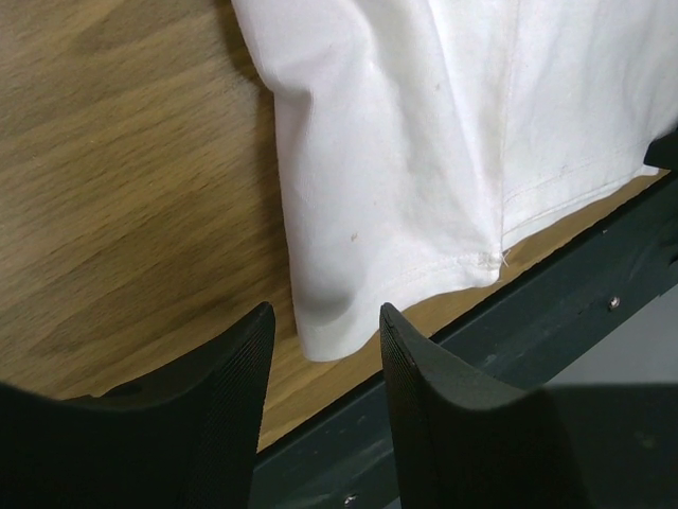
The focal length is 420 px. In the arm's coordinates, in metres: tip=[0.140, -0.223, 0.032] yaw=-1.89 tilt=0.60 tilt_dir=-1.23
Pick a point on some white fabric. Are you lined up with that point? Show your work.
White fabric: pixel (446, 126)
Spot straight below the gripper: (316, 302)
Gap right in the image ≈ 0.056 m
Gap up in the image ≈ 0.057 m
Image right, in the arm's axes = (cos(yaw), sin(yaw)) = (cos(-1.89), sin(-1.89)) = (-0.314, -0.949)
Image up, in the arm's axes = (-sin(yaw), cos(yaw)) = (0.949, -0.314)
Move = gap right · image right + gap up · image up = 0.056 · (-0.314, -0.949) + 0.057 · (0.949, -0.314) = (0.037, -0.071) m
New position = tip + move = (0.140, -0.223) + (0.037, -0.071) = (0.177, -0.294) m
Length of the move = √(0.037² + (-0.071)²) = 0.080 m
Lined up (within 0.02 m)? 0.080 ≥ 0.02, so no
